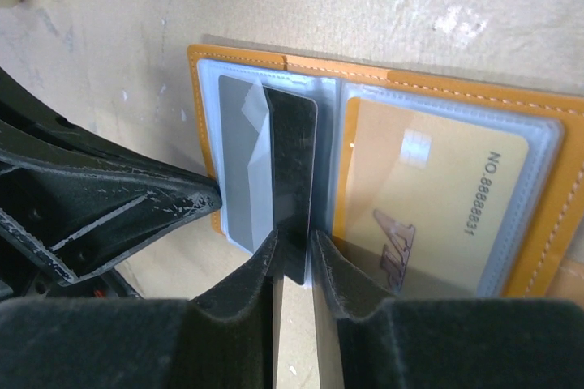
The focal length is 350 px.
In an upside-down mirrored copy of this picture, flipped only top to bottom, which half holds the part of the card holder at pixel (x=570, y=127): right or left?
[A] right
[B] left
A
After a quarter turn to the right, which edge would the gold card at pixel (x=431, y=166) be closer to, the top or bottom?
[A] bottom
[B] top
A
